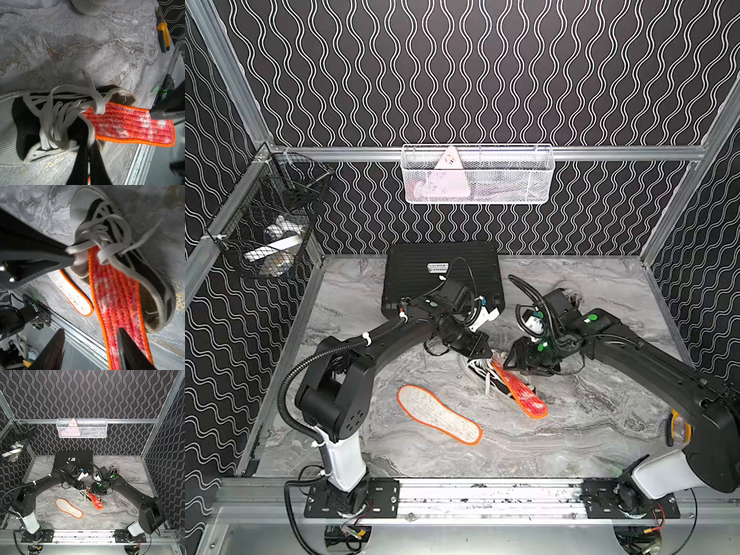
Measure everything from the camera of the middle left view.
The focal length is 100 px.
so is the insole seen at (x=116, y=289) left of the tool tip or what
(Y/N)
N

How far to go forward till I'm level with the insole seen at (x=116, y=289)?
I'd say 5.2 centimetres.

